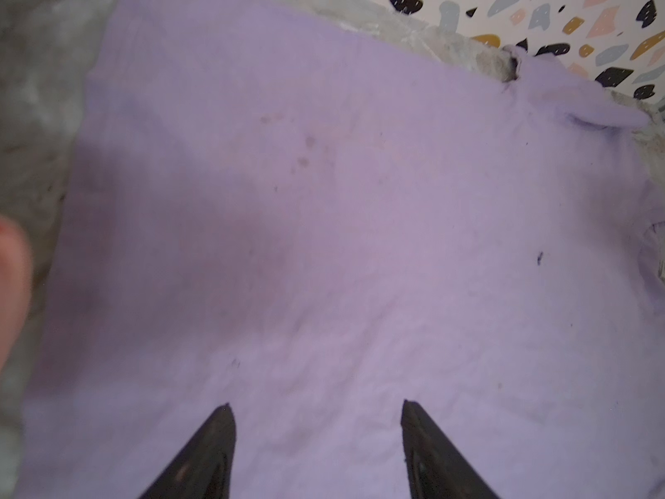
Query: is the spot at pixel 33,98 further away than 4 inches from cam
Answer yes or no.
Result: Yes
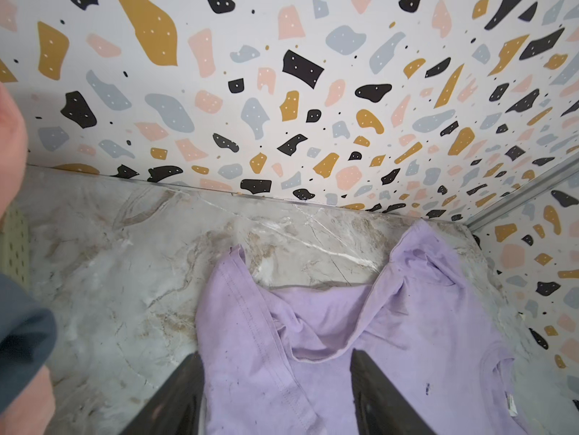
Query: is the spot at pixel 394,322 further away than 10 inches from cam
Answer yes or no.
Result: Yes
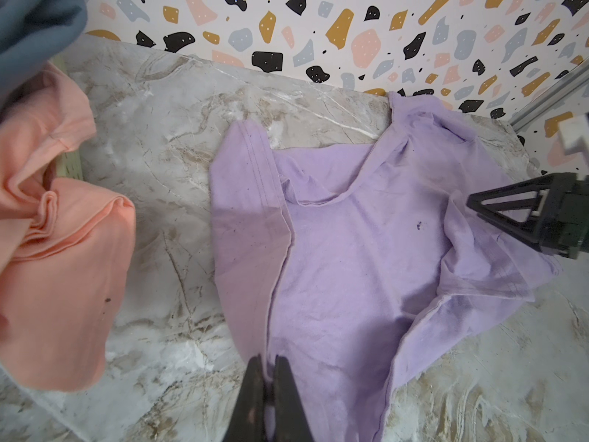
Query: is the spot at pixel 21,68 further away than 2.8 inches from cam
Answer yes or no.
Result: Yes
